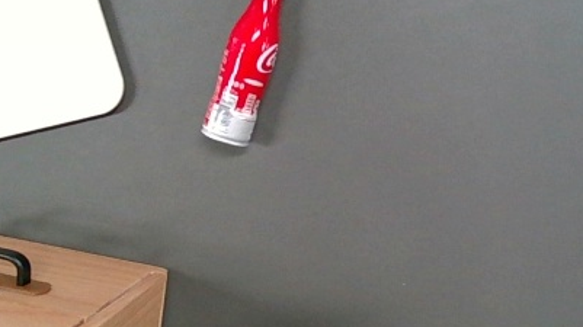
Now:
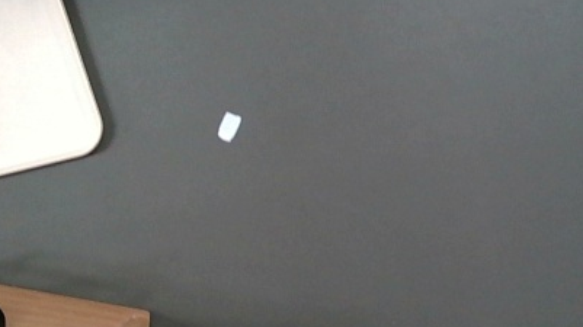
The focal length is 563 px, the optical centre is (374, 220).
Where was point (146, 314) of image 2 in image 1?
[163, 271]
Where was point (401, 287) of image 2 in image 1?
[412, 249]
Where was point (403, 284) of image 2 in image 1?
[414, 246]
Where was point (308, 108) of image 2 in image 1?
[324, 71]
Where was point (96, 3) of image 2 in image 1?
out of view
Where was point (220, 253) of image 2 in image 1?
[236, 213]
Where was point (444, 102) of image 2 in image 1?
[457, 66]
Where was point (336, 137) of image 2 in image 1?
[351, 100]
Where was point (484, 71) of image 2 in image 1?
[498, 37]
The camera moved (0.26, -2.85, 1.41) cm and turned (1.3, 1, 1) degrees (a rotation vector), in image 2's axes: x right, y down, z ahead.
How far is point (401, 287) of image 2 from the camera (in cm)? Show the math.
In image 1: (412, 249)
Lens distortion: small
With the camera's turn undone = (412, 249) rotated by (-1.3, -1, -1) degrees = (403, 261)
Shift in y = 261 − 287 = -26 px
Pixels from centre = 261 − 220 = 41 px
Depth = (focal length × move down − pixels from centre × move ahead) ÷ shift = (563 × (-2.85) − 41 × 1.41) ÷ (-26) = (-1604.55 − 57.81) ÷ (-26) = -1662.36 ÷ (-26) = 63.9 cm
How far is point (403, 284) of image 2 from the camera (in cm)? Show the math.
In image 1: (414, 246)
Lens distortion: small
With the camera's turn undone = (414, 246) rotated by (-1.3, -1, -1) degrees = (405, 258)
Shift in y = 258 − 284 = -26 px
Pixels from centre = 258 − 220 = 38 px
Depth = (focal length × move down − pixels from centre × move ahead) ÷ shift = (563 × (-2.85) − 38 × 1.41) ÷ (-26) = (-1604.55 − 53.58) ÷ (-26) = -1658.13 ÷ (-26) = 63.8 cm
